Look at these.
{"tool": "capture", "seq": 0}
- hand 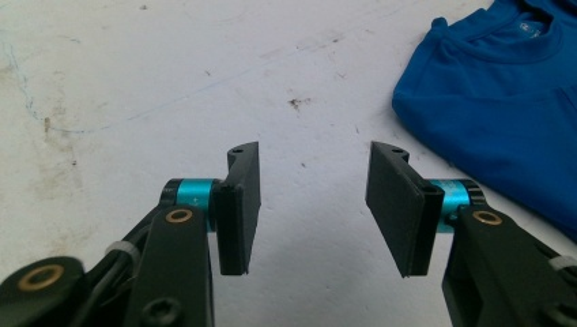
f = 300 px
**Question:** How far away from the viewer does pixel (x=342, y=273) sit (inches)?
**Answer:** Pixel (x=342, y=273) sits about 4.5 in away.

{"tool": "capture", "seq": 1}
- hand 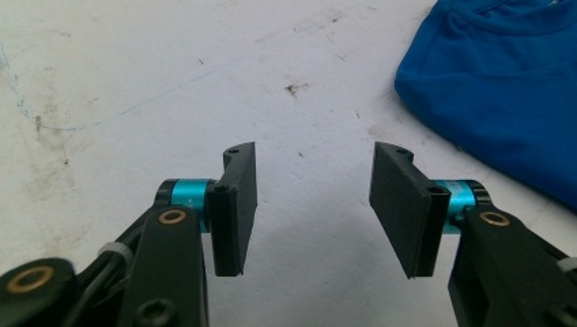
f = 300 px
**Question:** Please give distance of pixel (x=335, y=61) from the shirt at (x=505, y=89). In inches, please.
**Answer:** 3.6 in or so.

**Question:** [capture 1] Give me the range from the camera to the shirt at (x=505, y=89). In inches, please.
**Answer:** I'd say 6.2 in.

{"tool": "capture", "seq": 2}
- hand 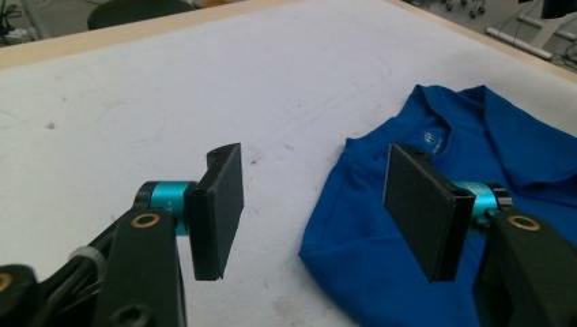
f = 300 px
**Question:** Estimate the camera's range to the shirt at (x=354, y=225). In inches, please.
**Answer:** It's roughly 7.5 in from the lens.

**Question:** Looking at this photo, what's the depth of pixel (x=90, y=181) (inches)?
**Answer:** The camera is 7.4 in from pixel (x=90, y=181).

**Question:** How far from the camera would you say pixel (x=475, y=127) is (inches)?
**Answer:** The depth is 11.1 in.

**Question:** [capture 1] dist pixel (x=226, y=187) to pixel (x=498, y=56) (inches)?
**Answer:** I get 7.5 in.

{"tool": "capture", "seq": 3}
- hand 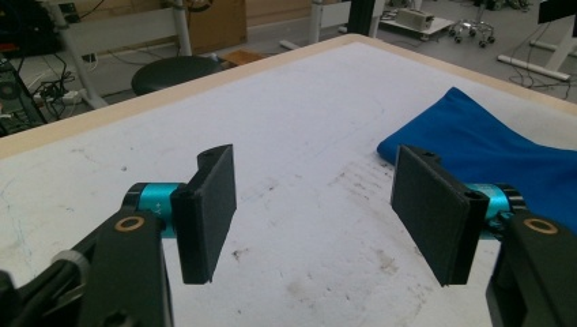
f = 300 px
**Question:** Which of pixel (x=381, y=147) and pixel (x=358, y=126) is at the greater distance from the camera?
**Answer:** pixel (x=358, y=126)

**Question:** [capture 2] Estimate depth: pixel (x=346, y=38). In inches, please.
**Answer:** 15.0 in.

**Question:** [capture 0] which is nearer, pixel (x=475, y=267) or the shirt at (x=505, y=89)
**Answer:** Pixel (x=475, y=267) is the nearer one.

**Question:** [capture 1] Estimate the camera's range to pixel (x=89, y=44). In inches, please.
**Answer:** I'd say 7.3 in.

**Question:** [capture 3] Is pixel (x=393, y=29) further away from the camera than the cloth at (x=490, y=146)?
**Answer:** yes

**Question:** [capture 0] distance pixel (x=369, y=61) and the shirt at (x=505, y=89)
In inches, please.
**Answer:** Roughly 3.4 in in a straight line.

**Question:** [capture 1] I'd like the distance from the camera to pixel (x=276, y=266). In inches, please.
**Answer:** Its depth is about 4.3 in.

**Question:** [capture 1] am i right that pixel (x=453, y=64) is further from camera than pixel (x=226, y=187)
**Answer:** yes

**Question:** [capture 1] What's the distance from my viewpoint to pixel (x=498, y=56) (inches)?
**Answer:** The camera is 7.0 in from pixel (x=498, y=56).

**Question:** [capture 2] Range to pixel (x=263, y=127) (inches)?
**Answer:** I'd say 9.6 in.

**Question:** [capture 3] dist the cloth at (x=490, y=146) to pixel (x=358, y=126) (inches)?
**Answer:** 6.0 in

